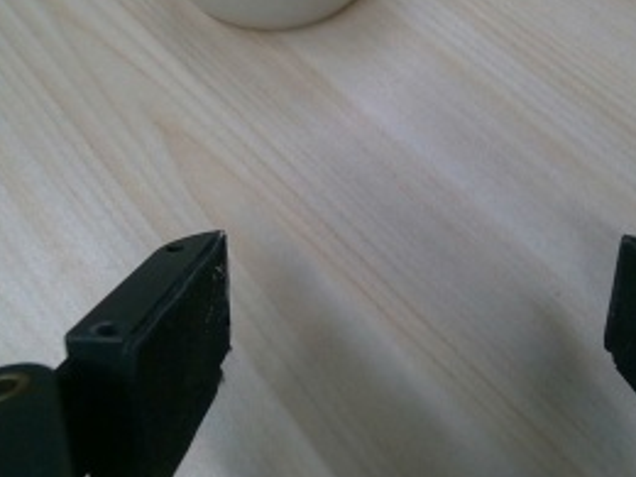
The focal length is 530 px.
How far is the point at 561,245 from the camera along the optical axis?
0.118 metres

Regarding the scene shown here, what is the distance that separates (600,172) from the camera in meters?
0.121

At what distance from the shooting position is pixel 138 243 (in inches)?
5.26

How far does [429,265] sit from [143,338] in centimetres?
7.3

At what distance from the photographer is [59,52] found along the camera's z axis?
6.06 inches

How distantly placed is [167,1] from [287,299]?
9.4cm

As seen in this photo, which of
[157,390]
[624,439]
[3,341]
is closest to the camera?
[157,390]

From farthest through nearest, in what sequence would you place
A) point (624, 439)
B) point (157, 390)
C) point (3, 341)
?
point (3, 341)
point (624, 439)
point (157, 390)

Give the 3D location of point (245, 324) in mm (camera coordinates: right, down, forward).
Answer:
(-16, 20, 125)

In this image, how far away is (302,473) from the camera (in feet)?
0.373

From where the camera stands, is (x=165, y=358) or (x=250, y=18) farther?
(x=250, y=18)

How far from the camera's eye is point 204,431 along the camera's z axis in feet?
0.393

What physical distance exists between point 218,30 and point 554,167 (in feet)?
0.318

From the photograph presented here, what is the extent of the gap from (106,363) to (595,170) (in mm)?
112

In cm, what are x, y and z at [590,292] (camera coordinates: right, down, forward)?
(6.1, 1.2, 11.5)

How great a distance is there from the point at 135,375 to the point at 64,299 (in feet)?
0.258

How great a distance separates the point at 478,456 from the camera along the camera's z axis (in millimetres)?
109

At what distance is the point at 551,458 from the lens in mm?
107

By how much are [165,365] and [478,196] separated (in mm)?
83

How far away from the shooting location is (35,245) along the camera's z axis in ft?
0.451

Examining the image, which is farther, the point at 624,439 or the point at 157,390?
the point at 624,439

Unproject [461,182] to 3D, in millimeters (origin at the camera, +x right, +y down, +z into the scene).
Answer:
(35, -14, 126)
